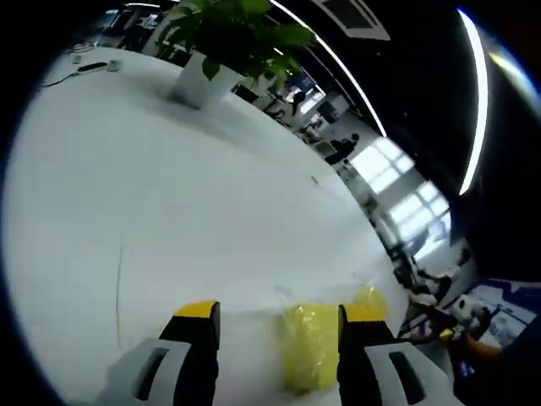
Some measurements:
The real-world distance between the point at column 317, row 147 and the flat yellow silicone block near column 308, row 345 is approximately 11 feet.
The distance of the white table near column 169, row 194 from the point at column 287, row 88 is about 11 feet.
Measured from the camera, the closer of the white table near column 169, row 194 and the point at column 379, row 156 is the white table near column 169, row 194.
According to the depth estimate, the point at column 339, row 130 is 18 feet from the camera.
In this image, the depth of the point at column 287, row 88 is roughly 9 feet.
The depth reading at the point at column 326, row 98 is 16 feet.
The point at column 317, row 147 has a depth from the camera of 10 feet.
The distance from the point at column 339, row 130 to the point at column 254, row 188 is 21 feet.
